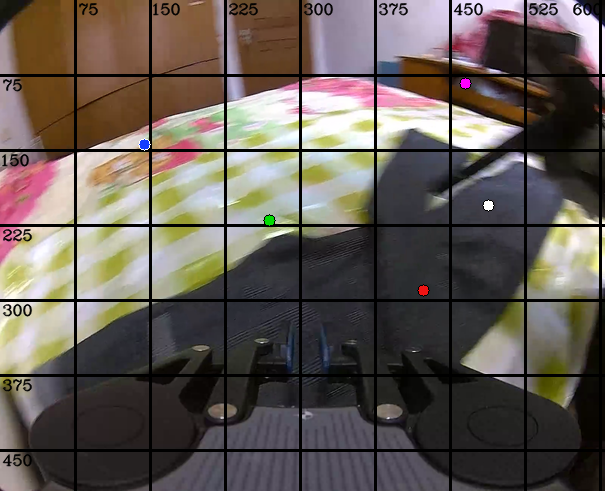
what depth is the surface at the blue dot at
715 mm
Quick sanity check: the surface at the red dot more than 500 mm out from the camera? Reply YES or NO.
NO
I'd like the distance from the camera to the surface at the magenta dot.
1089 mm
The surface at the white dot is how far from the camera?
339 mm
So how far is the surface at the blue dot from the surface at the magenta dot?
1511 mm
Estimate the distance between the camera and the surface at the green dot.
348 mm
